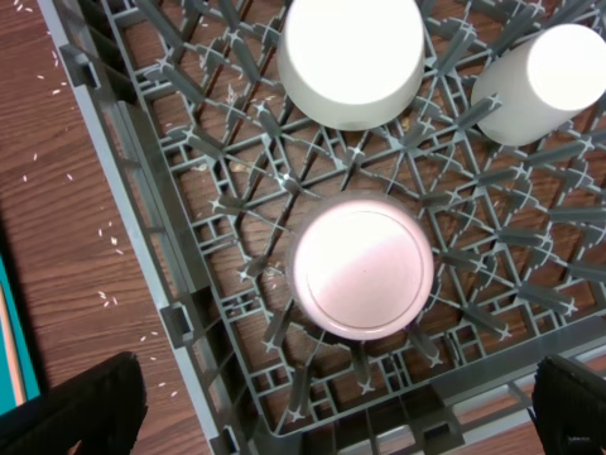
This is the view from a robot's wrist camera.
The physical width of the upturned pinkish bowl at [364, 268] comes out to 10.5 centimetres.
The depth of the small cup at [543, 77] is 26.1 centimetres.
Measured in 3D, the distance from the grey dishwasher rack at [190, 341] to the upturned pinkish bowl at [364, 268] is 13.3 centimetres.
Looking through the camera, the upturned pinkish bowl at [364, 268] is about 28.3 centimetres away.
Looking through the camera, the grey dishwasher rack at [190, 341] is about 28.7 centimetres away.
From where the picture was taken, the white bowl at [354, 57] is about 28.1 centimetres away.
